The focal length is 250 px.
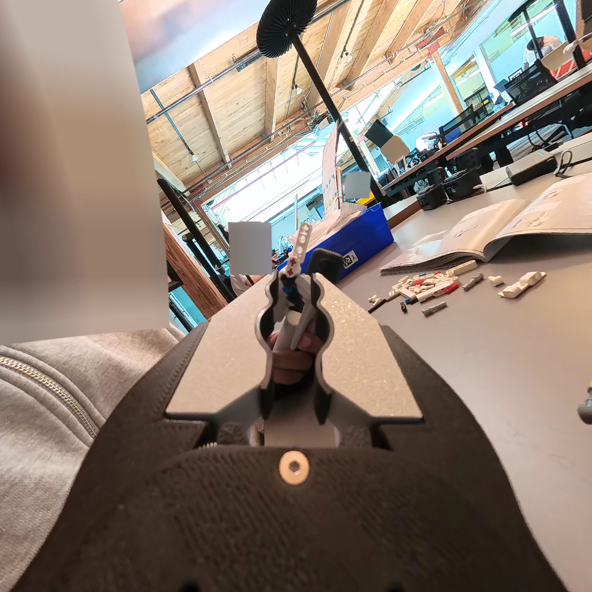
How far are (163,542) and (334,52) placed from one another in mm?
5779

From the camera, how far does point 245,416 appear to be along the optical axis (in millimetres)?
69

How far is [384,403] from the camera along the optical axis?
2.61 inches

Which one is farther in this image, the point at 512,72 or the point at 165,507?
the point at 512,72

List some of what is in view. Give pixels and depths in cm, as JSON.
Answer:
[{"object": "open booklet", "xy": [512, 224], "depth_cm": 26.9}, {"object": "blue bin", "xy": [355, 243], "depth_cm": 60.5}, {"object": "grey table", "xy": [480, 368], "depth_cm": 17.2}, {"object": "beam", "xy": [300, 245], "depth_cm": 17.5}]

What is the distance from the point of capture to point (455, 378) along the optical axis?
0.18 metres

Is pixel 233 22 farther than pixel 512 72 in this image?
No

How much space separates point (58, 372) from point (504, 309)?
352 mm

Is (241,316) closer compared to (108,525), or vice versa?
(108,525)

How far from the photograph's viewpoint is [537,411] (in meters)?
0.13

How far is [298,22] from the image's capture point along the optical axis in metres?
1.45

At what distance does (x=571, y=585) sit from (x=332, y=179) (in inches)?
55.11

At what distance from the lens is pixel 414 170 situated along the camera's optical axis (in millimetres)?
2353

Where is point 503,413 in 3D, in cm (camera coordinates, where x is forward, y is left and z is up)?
(13.9, -11.6, -6.6)

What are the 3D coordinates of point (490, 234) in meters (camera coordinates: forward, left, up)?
(0.305, -0.239, 0.076)

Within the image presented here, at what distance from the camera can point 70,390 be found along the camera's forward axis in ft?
0.59

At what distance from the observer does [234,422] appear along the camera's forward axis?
0.200 feet

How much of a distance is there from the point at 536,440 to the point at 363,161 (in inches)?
69.57
